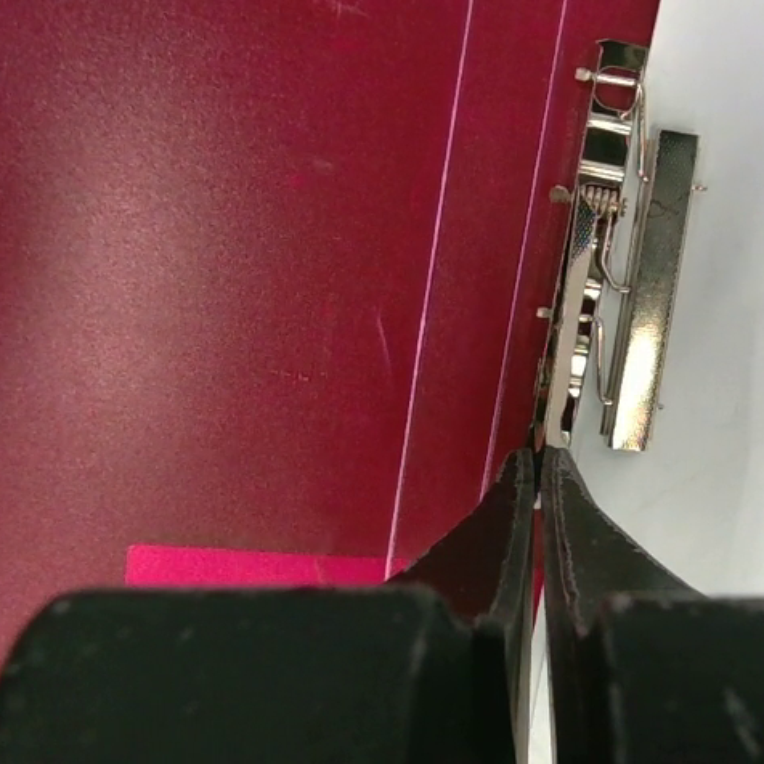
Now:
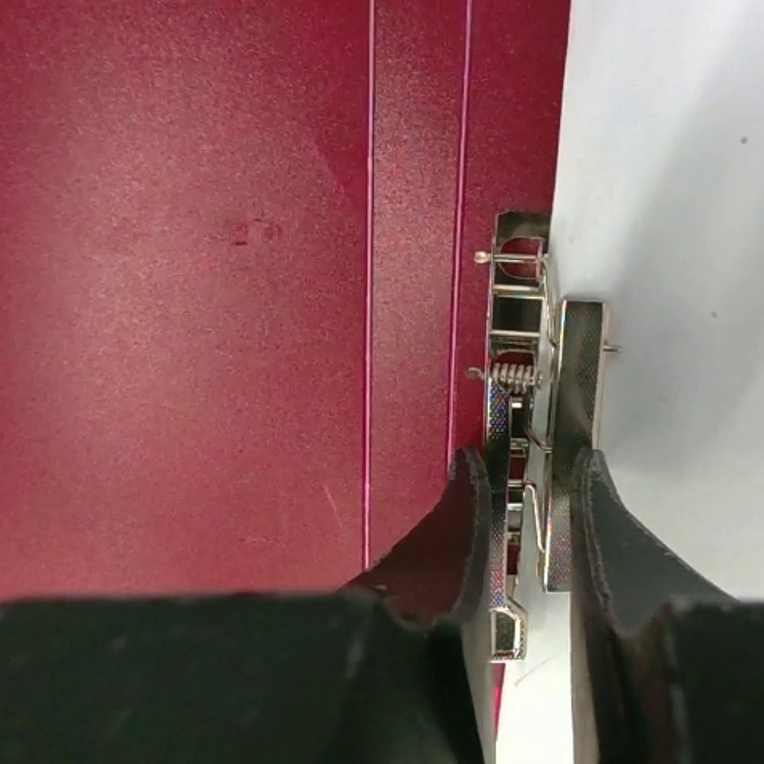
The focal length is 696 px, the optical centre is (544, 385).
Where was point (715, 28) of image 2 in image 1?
out of view
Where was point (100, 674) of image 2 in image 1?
on the gripper
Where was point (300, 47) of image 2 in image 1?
out of view
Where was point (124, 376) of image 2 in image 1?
[139, 290]
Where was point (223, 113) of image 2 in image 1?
out of view
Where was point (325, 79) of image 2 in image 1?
out of view
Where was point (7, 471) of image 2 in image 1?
out of view
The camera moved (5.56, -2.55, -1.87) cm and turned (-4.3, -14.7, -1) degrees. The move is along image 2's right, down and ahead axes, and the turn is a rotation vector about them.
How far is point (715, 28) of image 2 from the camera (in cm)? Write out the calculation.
Match in image 1: out of view, so can't triangulate
Depth by eye ≈ 12.8 cm
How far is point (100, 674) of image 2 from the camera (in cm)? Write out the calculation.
Match in image 1: it moves with the camera, so can't triangulate
Depth by eye ≈ 3.2 cm
